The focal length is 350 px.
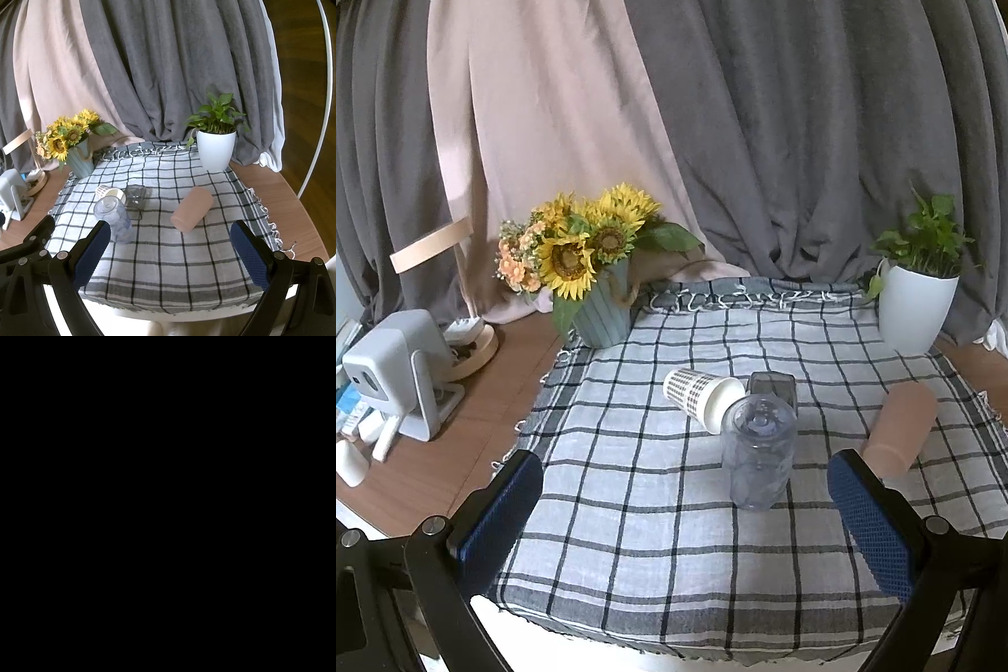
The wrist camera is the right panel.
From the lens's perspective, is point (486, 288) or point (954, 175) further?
point (486, 288)

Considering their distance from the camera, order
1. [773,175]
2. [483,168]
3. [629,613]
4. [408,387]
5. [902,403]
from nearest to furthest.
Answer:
[629,613]
[902,403]
[408,387]
[773,175]
[483,168]

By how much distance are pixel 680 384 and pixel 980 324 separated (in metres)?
0.57

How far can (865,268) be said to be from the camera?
60.8 centimetres

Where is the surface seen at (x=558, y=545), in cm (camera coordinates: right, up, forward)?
(-12.4, -22.1, 30.6)

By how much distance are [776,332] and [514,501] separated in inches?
21.66

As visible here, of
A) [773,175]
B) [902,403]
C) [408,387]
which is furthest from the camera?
[773,175]

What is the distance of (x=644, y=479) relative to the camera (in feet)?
1.23

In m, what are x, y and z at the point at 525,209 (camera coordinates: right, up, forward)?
(-0.351, 0.304, 0.739)

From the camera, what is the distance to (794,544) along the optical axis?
27.6 centimetres

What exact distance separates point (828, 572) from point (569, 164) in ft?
2.71

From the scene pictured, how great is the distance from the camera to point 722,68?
19.75 inches

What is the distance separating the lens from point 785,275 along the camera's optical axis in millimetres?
664

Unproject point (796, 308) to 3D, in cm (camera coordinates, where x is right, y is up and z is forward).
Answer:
(23.8, 5.4, 63.7)

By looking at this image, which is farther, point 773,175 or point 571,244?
point 773,175

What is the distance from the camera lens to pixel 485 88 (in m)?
0.60

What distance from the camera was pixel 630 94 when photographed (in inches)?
23.03

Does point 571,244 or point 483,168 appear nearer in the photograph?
point 571,244

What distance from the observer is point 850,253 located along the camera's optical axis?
0.60 m

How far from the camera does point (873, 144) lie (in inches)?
19.39

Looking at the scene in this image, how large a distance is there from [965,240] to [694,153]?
509 millimetres

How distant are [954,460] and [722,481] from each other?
0.28m

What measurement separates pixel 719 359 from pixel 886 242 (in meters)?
0.33
